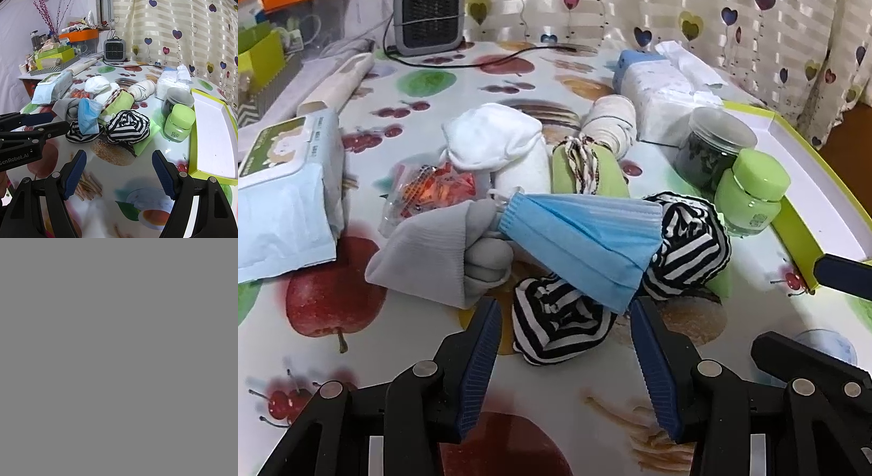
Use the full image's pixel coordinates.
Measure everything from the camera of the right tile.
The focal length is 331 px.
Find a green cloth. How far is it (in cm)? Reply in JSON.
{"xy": [593, 174], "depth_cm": 22.1}
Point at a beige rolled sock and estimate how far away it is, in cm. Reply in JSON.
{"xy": [612, 120], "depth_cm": 27.4}
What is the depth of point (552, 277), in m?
0.174
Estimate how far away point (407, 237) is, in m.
0.158
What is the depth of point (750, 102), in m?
0.501
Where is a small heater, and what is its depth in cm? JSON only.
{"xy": [429, 14], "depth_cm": 41.9}
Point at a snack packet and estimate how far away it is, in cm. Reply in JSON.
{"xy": [429, 187], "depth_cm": 21.0}
